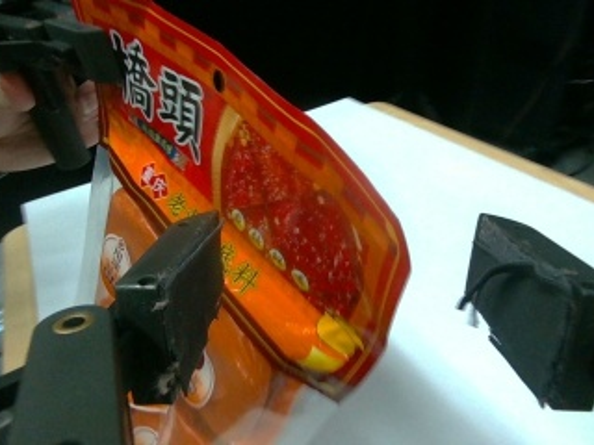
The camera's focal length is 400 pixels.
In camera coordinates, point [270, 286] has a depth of 154 millimetres.
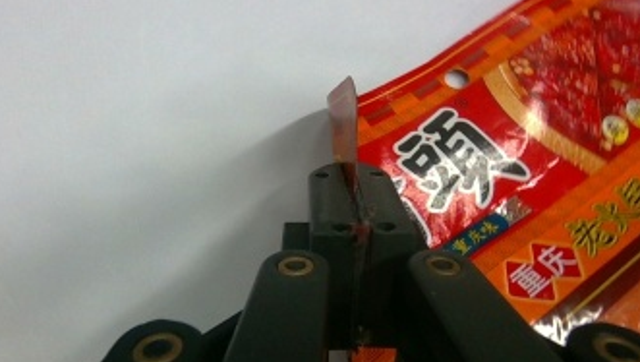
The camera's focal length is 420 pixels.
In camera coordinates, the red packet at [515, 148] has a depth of 125 millimetres.
